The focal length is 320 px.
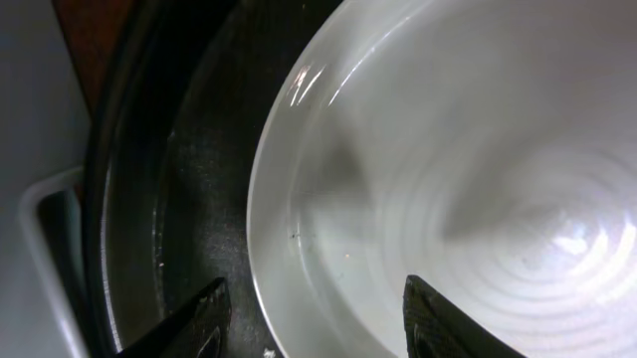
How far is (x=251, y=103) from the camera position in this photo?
11.3 centimetres

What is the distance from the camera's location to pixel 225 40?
0.353 ft

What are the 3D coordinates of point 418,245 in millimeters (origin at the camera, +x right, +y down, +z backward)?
(35, 23, -113)

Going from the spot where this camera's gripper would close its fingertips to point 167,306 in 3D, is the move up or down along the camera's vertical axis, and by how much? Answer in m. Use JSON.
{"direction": "down", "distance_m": 0.023}

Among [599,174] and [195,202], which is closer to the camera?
[599,174]

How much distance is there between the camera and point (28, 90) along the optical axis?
109 millimetres

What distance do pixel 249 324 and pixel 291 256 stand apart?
0.150ft

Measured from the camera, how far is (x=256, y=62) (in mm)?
108

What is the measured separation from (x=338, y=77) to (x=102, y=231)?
10.1 cm

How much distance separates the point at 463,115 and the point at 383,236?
48 mm

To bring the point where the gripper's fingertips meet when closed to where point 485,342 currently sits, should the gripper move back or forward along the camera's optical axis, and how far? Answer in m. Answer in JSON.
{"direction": "back", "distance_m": 0.037}

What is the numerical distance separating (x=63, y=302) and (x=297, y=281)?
81mm

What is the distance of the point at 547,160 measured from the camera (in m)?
0.10

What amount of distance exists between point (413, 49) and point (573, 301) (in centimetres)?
10.1

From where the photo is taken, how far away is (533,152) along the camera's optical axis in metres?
0.10

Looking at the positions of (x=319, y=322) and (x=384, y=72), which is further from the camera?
(x=319, y=322)

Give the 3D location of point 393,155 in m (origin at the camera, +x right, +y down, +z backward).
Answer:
(0.025, -0.008, -0.107)

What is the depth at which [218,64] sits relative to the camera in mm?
111

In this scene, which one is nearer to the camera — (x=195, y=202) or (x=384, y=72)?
(x=384, y=72)

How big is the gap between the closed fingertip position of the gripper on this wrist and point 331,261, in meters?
0.02

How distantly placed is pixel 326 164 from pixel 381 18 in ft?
0.16

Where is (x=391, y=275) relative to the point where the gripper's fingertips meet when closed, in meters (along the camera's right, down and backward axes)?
(0.027, 0.001, -0.021)

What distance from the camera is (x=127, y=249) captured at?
0.13 m

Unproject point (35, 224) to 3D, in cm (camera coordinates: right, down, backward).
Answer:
(-9.4, 1.5, -10.6)

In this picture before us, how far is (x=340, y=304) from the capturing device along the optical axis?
12.0cm
